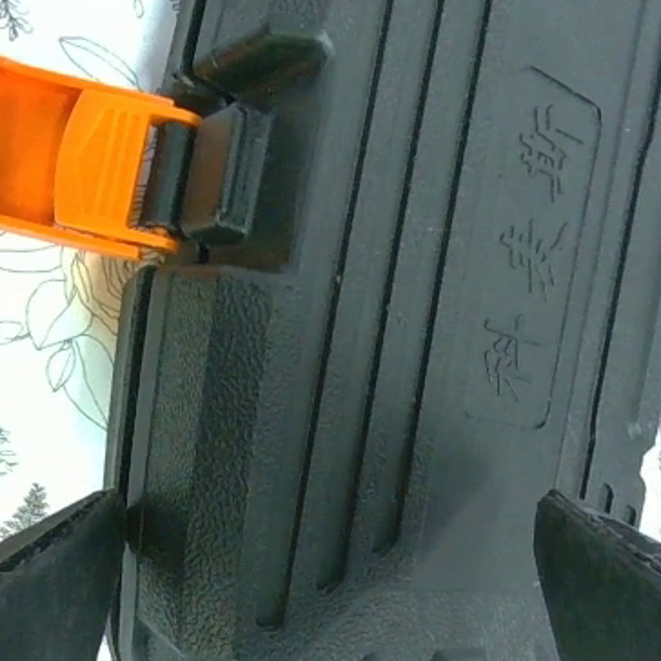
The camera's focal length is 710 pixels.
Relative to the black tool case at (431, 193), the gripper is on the left.
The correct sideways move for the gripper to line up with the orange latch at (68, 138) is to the left.
